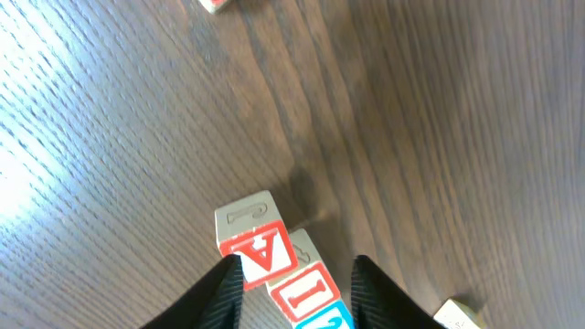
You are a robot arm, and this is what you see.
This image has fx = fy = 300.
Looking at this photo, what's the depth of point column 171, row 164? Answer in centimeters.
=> Approx. 14 centimeters
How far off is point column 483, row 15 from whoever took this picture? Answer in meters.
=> Approx. 0.15 meters
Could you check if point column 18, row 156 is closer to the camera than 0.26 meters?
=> Yes
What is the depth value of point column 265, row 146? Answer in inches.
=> Approx. 6 inches
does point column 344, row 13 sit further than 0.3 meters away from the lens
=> No
